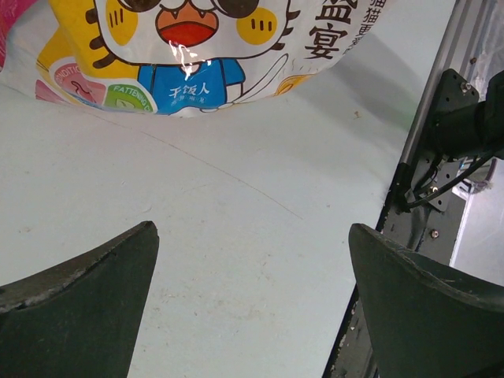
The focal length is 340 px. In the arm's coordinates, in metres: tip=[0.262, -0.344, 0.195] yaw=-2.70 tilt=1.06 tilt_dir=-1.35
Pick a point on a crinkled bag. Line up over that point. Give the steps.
Crinkled bag: at (184, 58)
Where the gripper would land: (179, 234)
Error right in the image ~ -0.023 m
Error up in the image ~ 0.099 m
Image right, in the arm's axes = (cos(yaw), sin(yaw)) = (cos(-2.70), sin(-2.70)) = (-0.904, -0.427)
Image up, in the arm's axes = (-sin(yaw), cos(yaw)) = (0.427, -0.904)
Move = error right * image right + error up * image up = -0.023 * (-0.904, -0.427) + 0.099 * (0.427, -0.904) = (0.063, -0.080) m
New position = tip + move = (0.262, -0.344) + (0.063, -0.080) = (0.325, -0.424) m
Distance to move = sqrt(0.063**2 + (-0.080)**2) = 0.102 m
Lined up before the move (within 0.02 m)? 0.102 >= 0.02, so no
